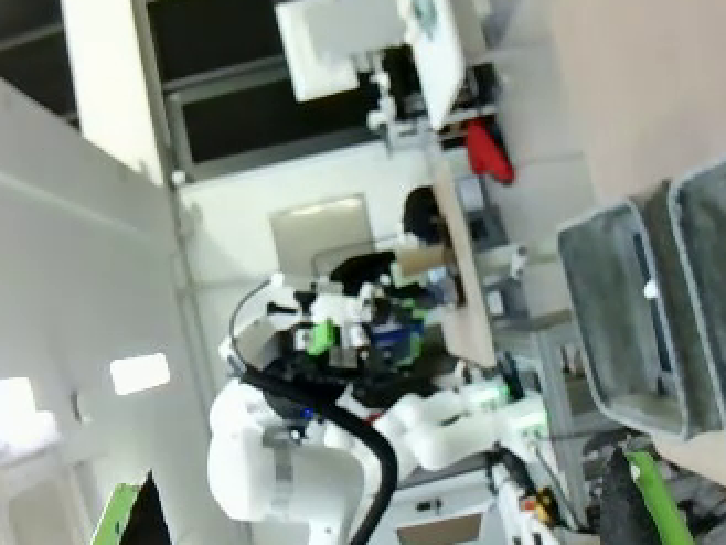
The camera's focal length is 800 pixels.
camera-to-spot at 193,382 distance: 5.53 m
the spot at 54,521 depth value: 2.89 m
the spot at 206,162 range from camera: 6.02 m
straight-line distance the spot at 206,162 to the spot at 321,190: 0.90 m
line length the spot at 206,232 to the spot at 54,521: 3.37 m
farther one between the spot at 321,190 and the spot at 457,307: the spot at 321,190
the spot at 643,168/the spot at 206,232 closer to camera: the spot at 643,168
